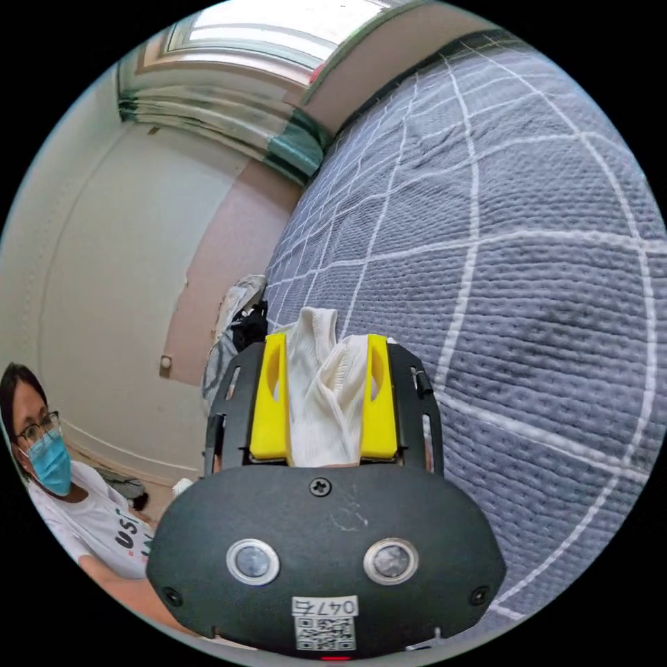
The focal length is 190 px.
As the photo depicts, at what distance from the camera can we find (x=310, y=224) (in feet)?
2.38

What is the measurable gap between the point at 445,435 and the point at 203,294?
1714 millimetres

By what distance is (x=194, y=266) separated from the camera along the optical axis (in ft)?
4.09

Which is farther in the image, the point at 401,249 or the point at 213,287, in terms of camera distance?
the point at 213,287

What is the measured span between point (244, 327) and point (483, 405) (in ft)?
2.65

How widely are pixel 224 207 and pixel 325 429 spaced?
1.80 metres

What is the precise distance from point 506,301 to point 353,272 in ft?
0.89

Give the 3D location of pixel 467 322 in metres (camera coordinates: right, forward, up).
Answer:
(0.122, 0.156, 0.013)

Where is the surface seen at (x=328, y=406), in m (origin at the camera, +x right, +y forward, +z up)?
(-0.011, 0.268, -0.099)

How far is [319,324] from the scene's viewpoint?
1.075 ft

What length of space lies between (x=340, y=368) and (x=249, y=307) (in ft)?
3.21

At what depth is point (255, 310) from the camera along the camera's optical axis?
852 mm

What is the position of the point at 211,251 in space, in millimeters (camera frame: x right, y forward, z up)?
(-1000, 1287, 683)

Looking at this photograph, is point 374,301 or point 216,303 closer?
point 374,301

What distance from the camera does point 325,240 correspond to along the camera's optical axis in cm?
50.9

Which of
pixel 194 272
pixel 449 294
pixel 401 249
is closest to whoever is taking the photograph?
pixel 449 294

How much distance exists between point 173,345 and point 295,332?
1498 millimetres

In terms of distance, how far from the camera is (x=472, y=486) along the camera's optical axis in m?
0.11

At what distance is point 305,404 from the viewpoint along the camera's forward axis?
13.32 inches

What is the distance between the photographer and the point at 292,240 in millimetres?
929

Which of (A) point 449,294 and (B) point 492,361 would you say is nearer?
(B) point 492,361

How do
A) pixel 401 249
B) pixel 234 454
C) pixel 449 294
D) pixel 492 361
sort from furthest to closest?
pixel 401 249 > pixel 449 294 > pixel 492 361 > pixel 234 454

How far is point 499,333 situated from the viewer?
127 mm
